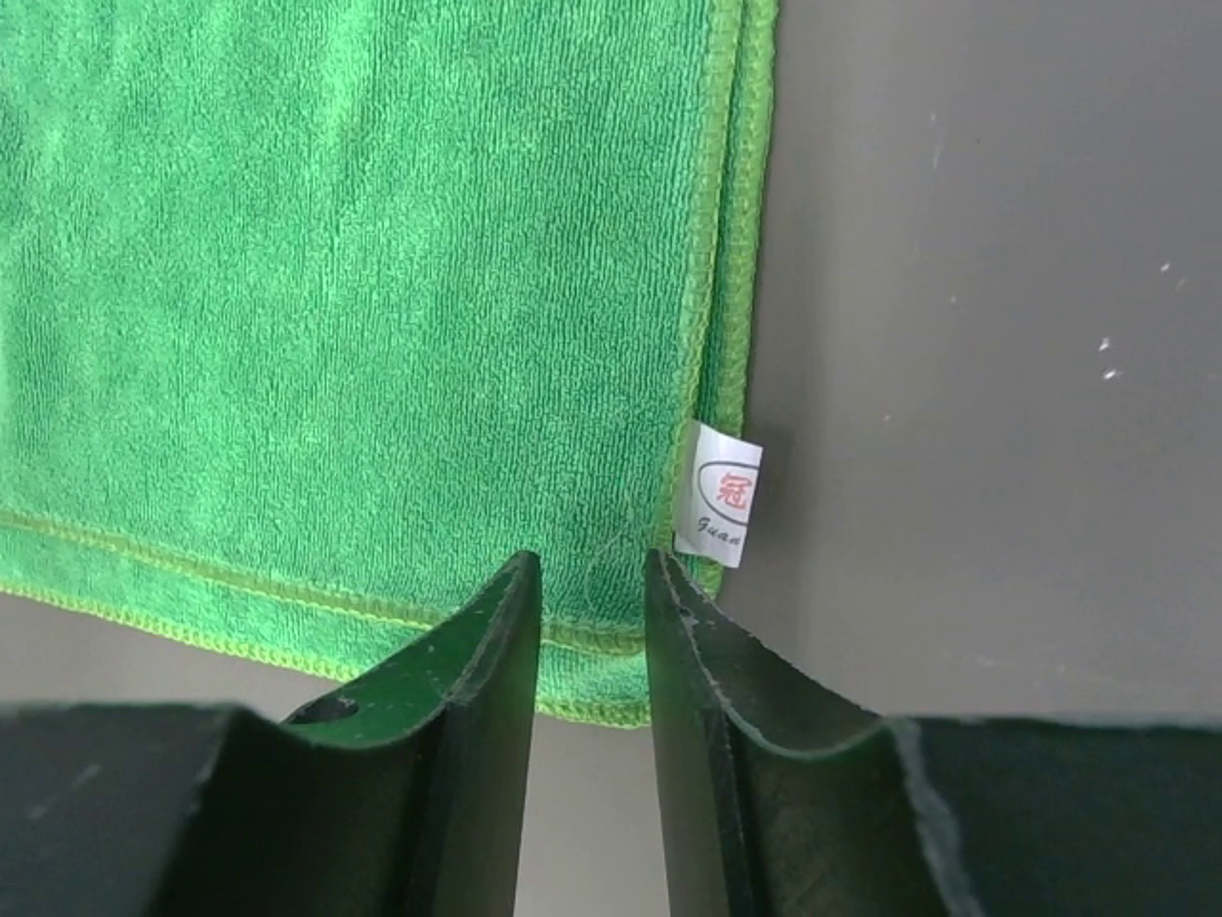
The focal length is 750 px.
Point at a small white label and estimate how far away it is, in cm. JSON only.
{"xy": [722, 467], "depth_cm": 14.6}
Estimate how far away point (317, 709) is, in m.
0.073
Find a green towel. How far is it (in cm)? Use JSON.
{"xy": [375, 281], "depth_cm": 16.6}
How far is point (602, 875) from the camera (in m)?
0.174
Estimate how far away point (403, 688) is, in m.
0.080
